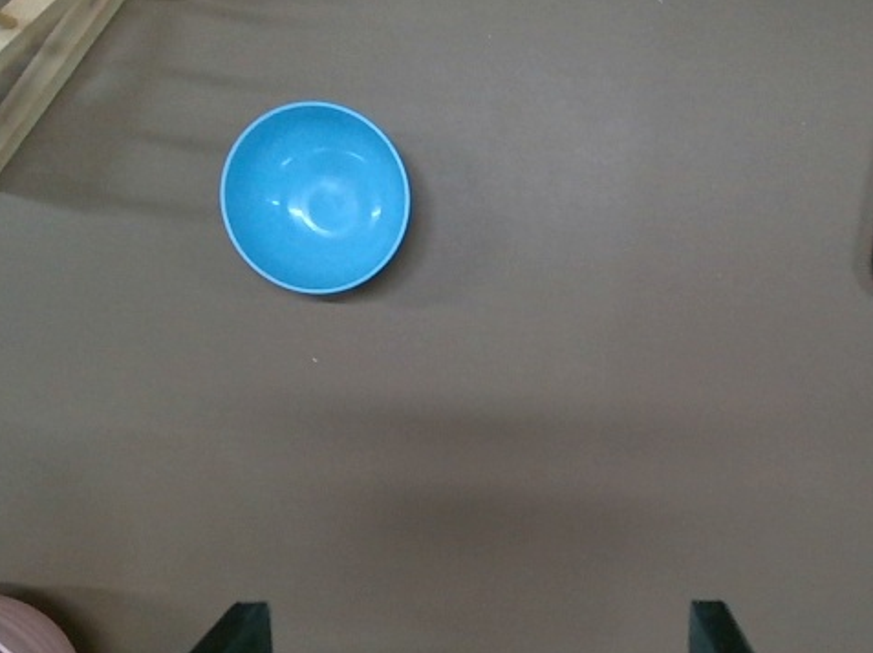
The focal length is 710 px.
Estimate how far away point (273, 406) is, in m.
0.57
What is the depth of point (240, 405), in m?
0.57
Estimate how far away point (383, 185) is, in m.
0.53
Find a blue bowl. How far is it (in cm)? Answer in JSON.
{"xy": [315, 202], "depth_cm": 54.3}
